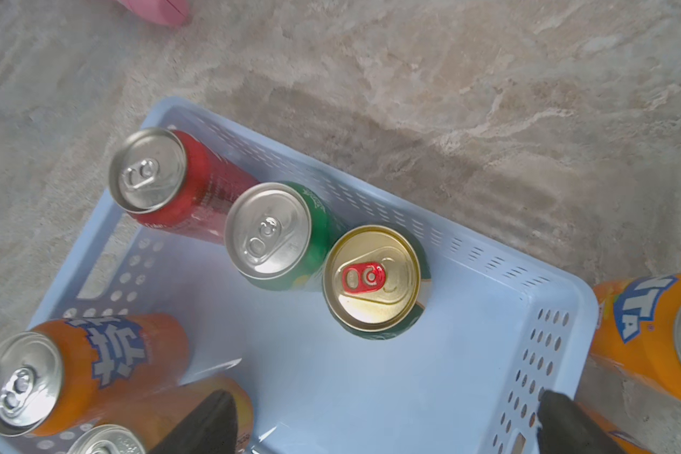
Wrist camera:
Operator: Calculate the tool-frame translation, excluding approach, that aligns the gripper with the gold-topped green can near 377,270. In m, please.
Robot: left: 0.006m, down: 0.036m
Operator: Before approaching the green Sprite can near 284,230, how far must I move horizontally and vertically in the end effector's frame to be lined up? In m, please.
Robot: left: 0.062m, down: 0.024m
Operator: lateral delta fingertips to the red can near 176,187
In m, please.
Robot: left: 0.136m
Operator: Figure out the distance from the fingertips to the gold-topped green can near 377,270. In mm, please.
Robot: ~110mm
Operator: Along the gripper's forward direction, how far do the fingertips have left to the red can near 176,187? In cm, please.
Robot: ~14.9cm
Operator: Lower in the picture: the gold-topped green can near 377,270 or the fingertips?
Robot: the fingertips
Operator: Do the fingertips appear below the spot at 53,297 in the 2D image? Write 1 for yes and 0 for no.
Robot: 1
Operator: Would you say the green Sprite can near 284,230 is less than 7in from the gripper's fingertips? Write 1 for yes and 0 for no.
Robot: 1
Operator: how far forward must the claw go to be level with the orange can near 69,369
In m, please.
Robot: ~0.090m
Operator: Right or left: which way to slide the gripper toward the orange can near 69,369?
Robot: left
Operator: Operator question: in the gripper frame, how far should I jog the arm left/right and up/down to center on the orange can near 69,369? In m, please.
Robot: left: 0.193m, down: 0.095m
